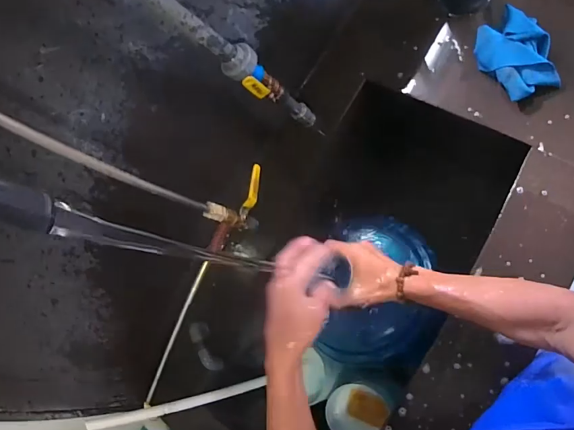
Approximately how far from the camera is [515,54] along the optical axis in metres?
0.530

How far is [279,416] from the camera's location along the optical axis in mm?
450

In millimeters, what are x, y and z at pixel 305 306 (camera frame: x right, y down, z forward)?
(19, 107, 483)

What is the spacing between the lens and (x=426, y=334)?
1.937 feet

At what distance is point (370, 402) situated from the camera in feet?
2.862

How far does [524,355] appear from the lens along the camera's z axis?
1.611 feet

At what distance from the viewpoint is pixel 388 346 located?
64.2cm

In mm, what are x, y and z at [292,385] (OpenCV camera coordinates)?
(-5, 200, 464)

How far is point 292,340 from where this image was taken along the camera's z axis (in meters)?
0.473

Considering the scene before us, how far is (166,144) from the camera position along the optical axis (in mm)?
642

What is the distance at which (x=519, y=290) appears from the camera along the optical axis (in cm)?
39.9

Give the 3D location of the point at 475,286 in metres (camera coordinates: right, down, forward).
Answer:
(0.215, 0.089, 0.444)

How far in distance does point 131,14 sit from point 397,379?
78.1 cm
